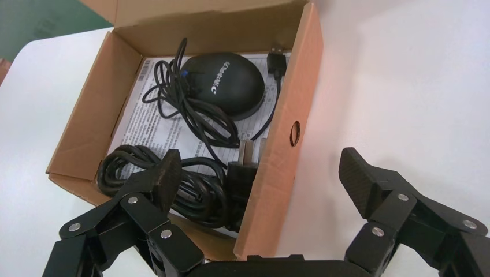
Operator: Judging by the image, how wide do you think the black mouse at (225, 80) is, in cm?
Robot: 4.5 centimetres
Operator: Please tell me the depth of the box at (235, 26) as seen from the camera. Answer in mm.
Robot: 207 millimetres
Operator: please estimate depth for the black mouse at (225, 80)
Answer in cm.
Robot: 19.5 centimetres
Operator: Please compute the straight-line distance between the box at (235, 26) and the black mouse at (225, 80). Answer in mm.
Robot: 50 millimetres
